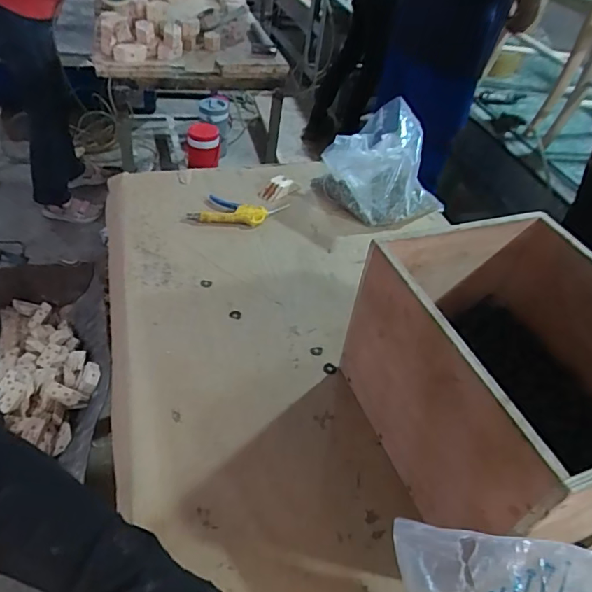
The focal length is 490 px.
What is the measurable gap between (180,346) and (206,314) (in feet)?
0.257

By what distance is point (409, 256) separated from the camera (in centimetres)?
59.7

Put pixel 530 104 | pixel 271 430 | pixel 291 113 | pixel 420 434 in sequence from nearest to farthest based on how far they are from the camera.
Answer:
1. pixel 420 434
2. pixel 271 430
3. pixel 530 104
4. pixel 291 113

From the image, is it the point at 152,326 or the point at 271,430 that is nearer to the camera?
the point at 271,430

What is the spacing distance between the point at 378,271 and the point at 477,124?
53.12 inches

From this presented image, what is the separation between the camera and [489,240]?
2.073 ft

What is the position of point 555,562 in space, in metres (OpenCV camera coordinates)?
(0.212, 0.217, 0.403)

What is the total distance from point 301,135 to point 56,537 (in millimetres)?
2597

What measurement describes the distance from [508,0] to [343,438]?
1142mm

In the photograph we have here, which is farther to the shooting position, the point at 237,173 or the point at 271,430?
the point at 237,173

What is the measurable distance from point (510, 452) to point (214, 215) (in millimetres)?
707

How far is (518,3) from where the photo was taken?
49.56 inches

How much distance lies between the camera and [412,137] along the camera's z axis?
996 mm

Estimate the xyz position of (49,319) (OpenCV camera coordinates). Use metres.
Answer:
(-0.852, 0.081, 1.703)

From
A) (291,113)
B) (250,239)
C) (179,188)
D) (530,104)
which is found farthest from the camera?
(291,113)

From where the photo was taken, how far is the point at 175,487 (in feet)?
1.875

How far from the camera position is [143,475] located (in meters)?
0.578

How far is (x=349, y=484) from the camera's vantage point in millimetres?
601

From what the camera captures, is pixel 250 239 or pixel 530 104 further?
pixel 530 104

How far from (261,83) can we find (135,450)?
4.523ft

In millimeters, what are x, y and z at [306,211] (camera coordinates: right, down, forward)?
(22, -172, 1009)

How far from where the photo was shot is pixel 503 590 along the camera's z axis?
0.407 metres

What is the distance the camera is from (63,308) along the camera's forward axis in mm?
1736
